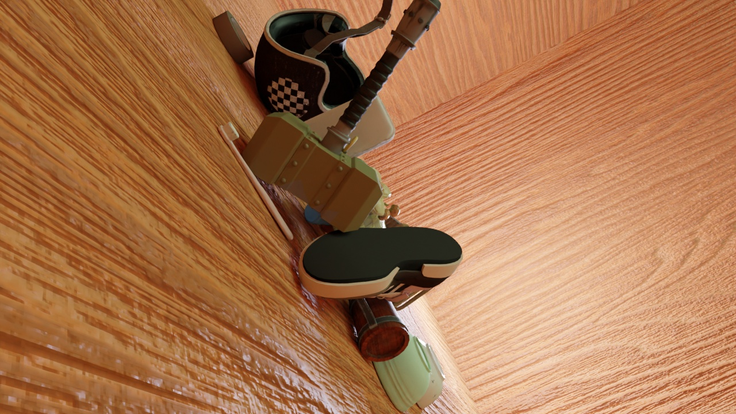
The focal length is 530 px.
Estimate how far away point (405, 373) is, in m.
0.891
